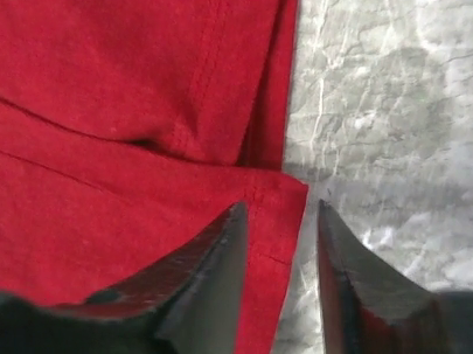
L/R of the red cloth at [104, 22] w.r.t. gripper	left
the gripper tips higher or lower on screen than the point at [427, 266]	higher
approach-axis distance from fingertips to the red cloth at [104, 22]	6cm
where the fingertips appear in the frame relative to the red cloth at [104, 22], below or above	below
